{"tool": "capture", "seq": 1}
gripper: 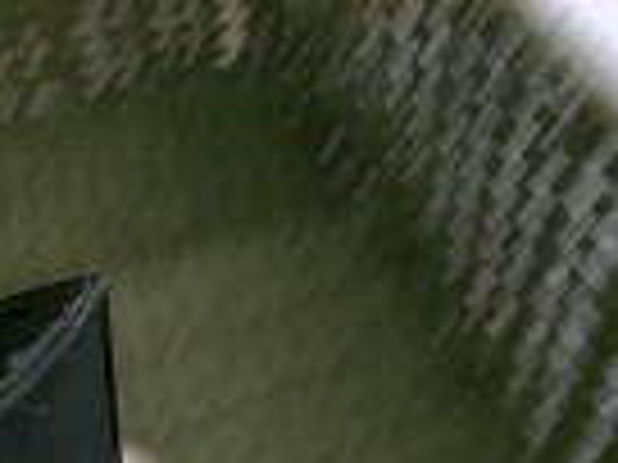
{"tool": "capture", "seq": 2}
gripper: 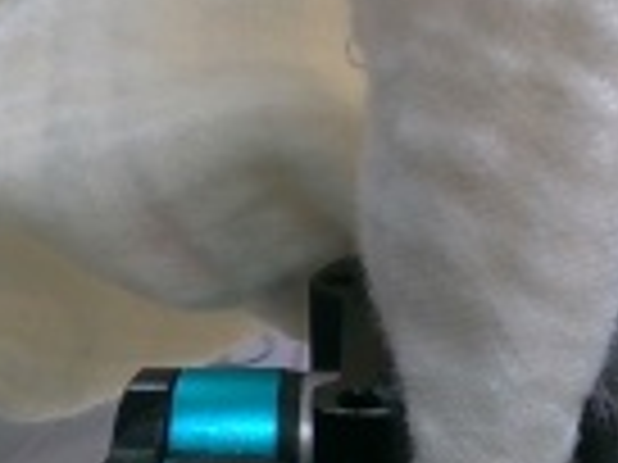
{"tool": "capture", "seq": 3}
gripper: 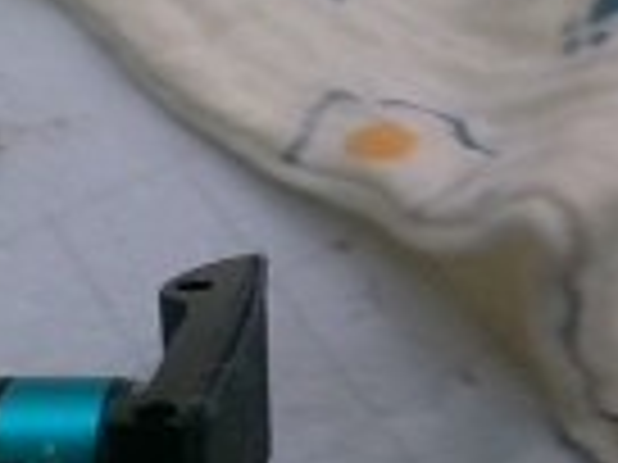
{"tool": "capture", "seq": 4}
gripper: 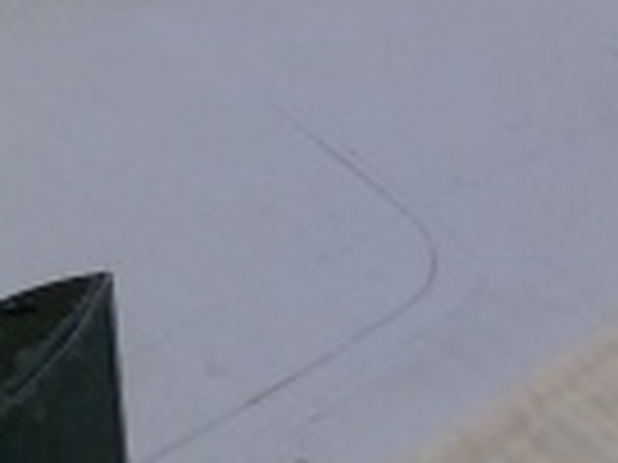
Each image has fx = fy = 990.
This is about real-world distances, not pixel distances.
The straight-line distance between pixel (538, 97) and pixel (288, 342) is 14.9 centimetres.
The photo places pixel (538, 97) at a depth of 32.5 centimetres.
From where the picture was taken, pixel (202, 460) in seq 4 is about 19.3 centimetres away.
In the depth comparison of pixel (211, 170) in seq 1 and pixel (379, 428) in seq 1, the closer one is pixel (379, 428) in seq 1.
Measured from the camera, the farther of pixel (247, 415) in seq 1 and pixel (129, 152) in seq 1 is pixel (129, 152) in seq 1.
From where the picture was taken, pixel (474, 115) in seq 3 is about 14.9 centimetres away.
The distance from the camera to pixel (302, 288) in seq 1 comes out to 30.1 centimetres.
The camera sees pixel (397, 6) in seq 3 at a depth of 16.4 centimetres.
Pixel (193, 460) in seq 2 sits 7.5 centimetres from the camera.
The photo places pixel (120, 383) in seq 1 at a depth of 27.4 centimetres.
